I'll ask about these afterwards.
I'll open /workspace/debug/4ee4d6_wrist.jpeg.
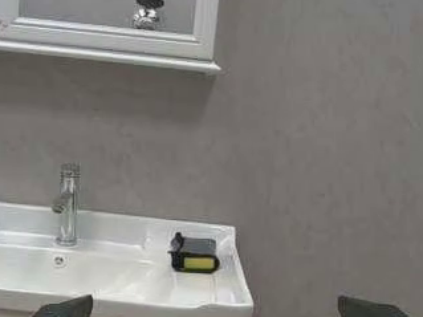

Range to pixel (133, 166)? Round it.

1.3 metres

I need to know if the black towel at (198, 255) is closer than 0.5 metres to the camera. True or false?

false

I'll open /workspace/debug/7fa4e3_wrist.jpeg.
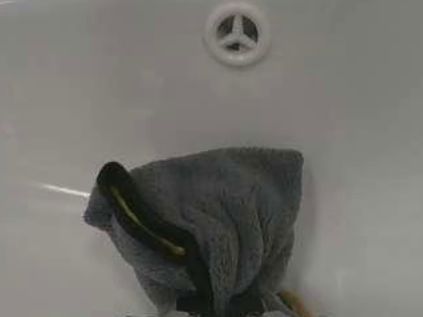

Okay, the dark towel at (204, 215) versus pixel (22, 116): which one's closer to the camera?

the dark towel at (204, 215)

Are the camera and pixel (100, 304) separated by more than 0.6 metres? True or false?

false

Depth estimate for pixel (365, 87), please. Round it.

0.2 metres

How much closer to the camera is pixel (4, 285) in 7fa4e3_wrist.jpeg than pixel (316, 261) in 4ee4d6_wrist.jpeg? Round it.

1.1 metres

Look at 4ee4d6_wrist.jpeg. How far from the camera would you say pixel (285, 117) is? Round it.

1.3 metres

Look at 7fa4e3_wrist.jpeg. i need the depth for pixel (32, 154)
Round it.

0.3 metres

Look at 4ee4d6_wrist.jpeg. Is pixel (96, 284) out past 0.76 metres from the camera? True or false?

true

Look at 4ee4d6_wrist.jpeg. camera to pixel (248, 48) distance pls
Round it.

1.2 metres

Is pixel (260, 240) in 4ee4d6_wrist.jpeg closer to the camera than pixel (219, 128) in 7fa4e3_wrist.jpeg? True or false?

false

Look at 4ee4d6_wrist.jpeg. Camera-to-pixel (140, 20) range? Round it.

1.1 metres

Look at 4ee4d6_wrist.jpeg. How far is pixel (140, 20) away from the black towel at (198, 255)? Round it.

0.5 metres

